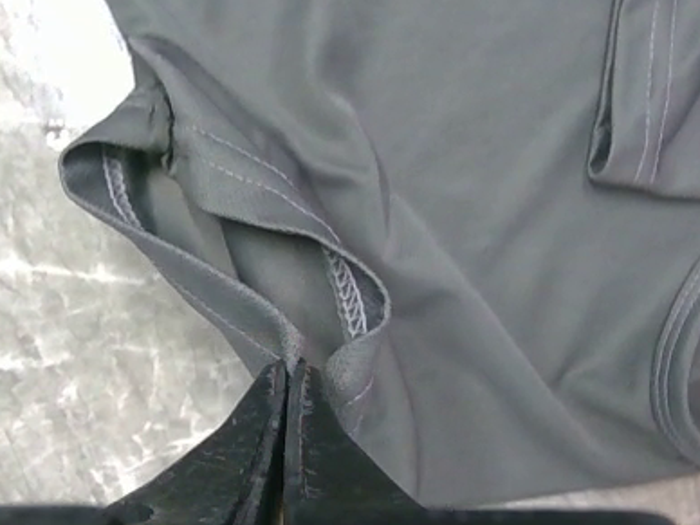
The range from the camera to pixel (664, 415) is 25.7 centimetres.
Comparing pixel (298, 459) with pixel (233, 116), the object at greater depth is pixel (233, 116).
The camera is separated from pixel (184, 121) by 22.7 centimetres.
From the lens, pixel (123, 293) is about 24.6 centimetres away.
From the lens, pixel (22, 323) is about 24.6 centimetres away.
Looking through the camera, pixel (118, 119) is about 22.1 centimetres away.
